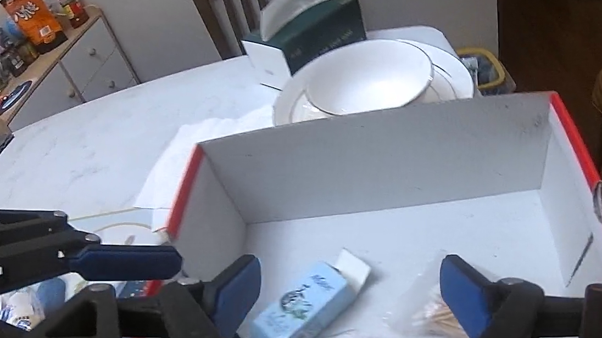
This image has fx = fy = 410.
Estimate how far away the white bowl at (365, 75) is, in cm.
37.4
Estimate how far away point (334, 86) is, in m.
0.388
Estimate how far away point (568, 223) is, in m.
0.260
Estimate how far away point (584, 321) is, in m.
0.071
